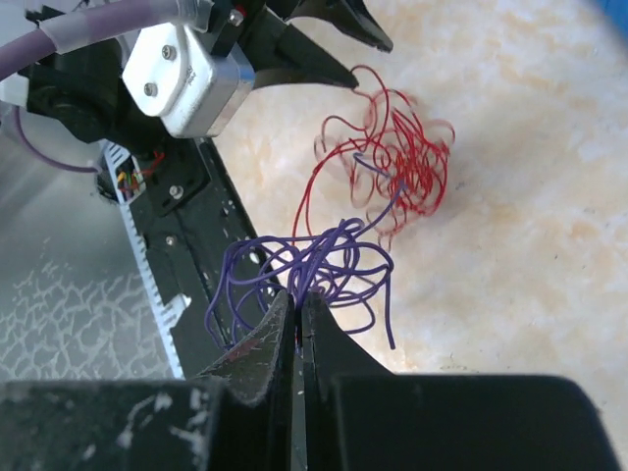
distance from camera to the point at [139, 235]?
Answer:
approximately 45.2 cm
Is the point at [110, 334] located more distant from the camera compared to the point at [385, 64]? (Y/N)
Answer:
Y
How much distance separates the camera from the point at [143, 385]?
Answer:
approximately 3.3 cm
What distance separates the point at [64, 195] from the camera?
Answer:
approximately 52.9 cm
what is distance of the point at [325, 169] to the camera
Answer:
approximately 37.3 cm
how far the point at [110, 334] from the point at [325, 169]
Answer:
approximately 28.2 cm
